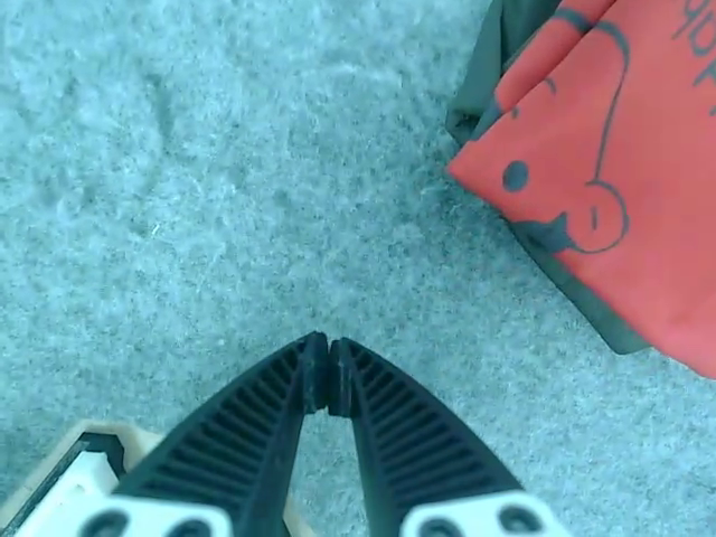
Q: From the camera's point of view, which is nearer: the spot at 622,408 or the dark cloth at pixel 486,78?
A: the dark cloth at pixel 486,78
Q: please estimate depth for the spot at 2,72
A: 17.5 centimeters
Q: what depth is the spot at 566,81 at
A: 16.3 centimeters
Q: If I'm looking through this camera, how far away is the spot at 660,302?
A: 19.2 centimeters
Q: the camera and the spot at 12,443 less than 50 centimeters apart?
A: yes
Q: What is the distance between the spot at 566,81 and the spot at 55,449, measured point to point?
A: 23.8 centimeters
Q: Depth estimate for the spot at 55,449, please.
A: 20.7 centimeters
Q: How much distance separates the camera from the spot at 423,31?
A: 19.2 centimeters
